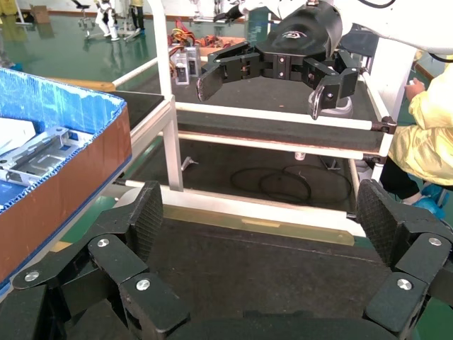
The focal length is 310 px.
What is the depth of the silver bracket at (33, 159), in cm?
41.4
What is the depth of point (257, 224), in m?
0.649
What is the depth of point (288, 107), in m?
1.161
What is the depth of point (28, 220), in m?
0.269
